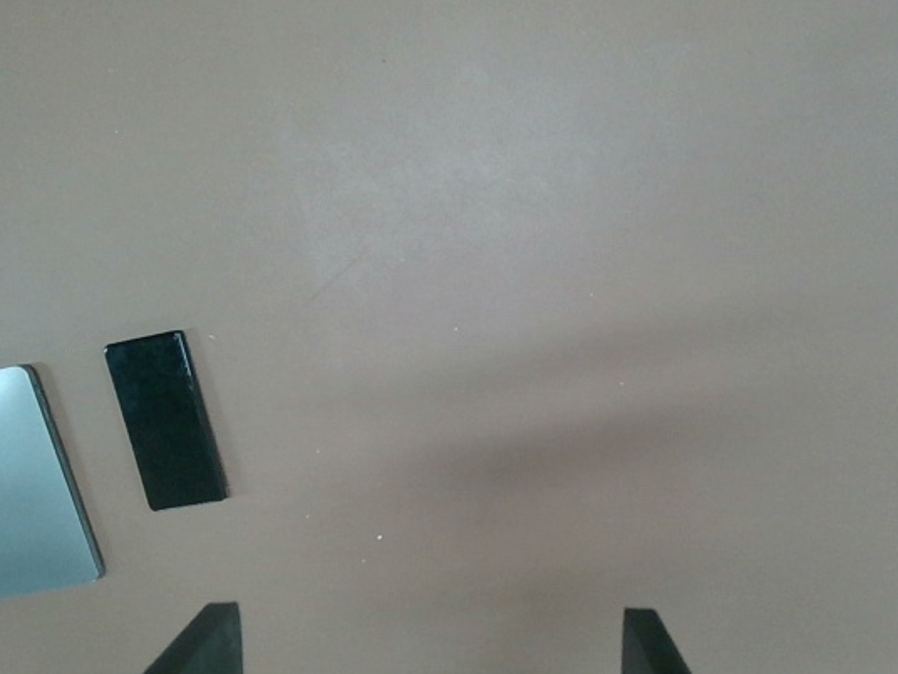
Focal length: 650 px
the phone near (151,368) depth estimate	568 millimetres
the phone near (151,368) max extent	156 millimetres
